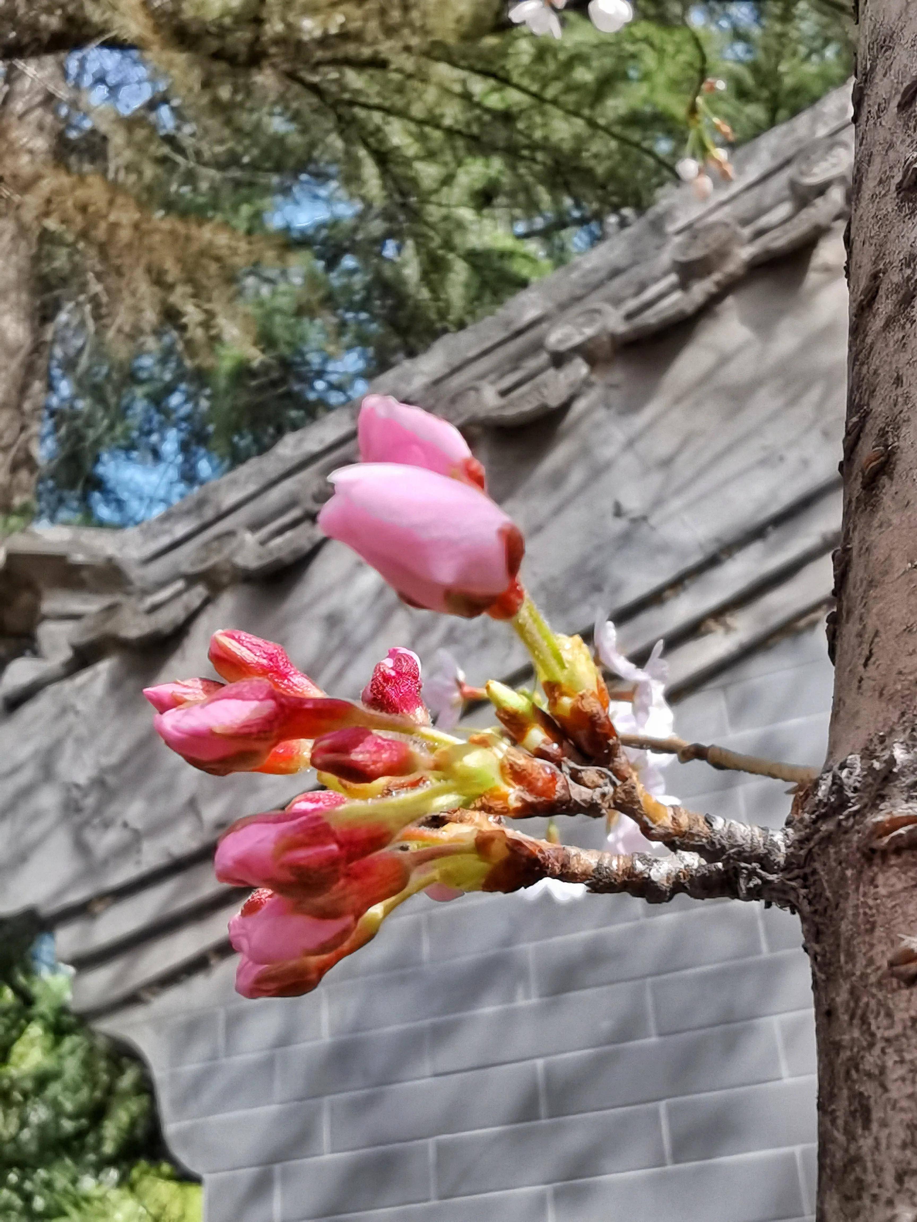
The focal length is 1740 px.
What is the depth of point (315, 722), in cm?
19.5
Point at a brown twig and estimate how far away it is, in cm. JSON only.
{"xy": [660, 874], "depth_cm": 21.3}
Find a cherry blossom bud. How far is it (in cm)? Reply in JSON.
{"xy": [253, 724], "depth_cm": 18.9}
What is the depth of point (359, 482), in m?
0.169
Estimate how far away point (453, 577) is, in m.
0.171
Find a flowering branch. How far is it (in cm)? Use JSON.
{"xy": [424, 768], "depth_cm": 19.4}
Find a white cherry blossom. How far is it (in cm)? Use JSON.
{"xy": [642, 705], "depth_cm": 30.0}
